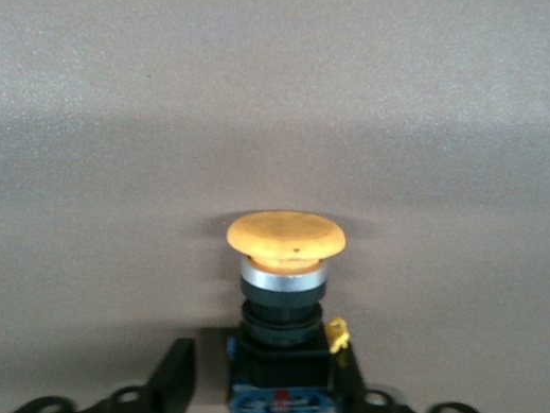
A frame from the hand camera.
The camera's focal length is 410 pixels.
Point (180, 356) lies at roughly 144 mm from the camera.
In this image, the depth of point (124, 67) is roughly 138 mm.
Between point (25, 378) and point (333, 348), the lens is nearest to point (333, 348).
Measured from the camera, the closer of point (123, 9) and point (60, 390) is point (123, 9).
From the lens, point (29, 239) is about 147 mm away.
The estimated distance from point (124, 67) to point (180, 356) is 100 mm.
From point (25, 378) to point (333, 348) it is 119 mm.
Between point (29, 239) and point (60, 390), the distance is 61 mm.
